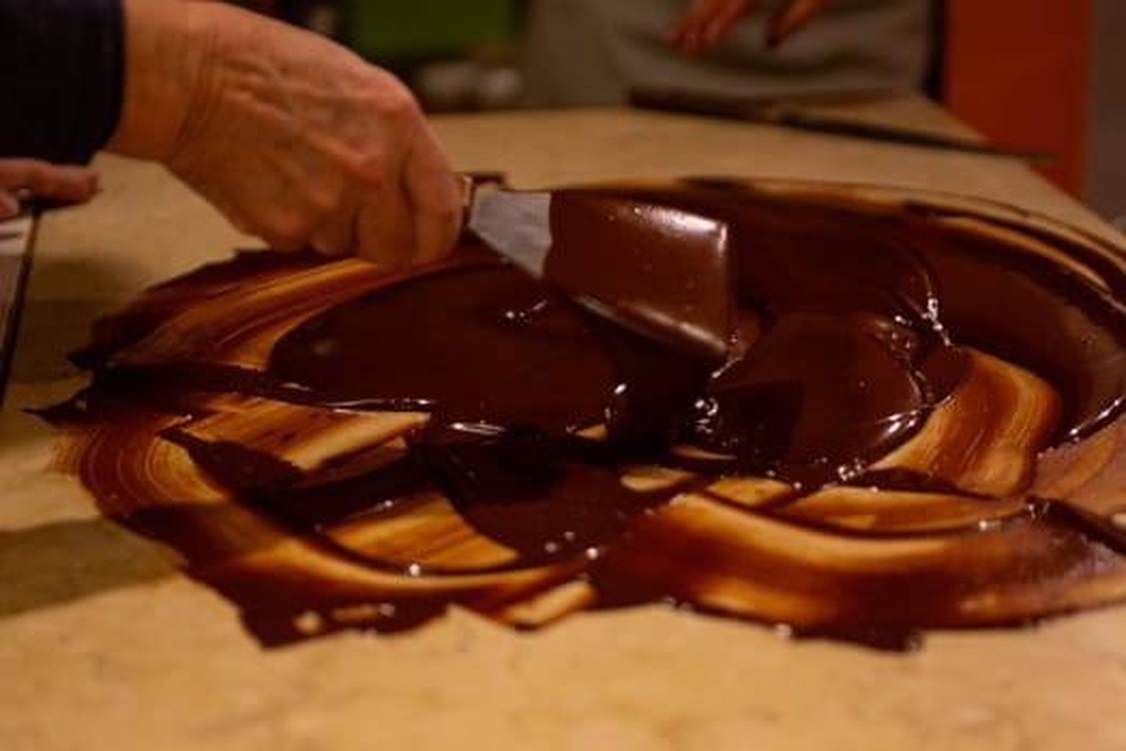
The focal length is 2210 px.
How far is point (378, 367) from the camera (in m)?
0.983
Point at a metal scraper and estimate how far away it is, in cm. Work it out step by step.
Location: (620, 260)
Edges: (470, 198), (730, 305)
Size in pixels = √((730 - 470)² + (305 - 198)²) = 281 px
Real size ≈ 11.5 cm
Depth = focal length × real size / size in pixels = 2210 × 11.5 / 281 = 90.4 cm
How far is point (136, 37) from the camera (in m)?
0.865
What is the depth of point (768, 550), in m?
0.835
